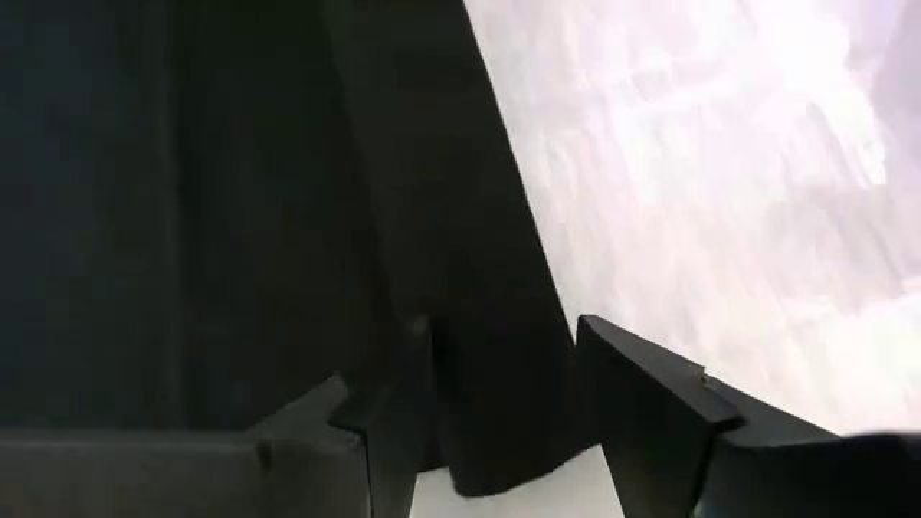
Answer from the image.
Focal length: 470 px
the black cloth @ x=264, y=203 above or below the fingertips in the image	above
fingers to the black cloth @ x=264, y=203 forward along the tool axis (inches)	1.8
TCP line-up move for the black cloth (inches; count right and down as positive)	-2.9, -0.9
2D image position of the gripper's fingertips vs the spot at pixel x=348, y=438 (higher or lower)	higher
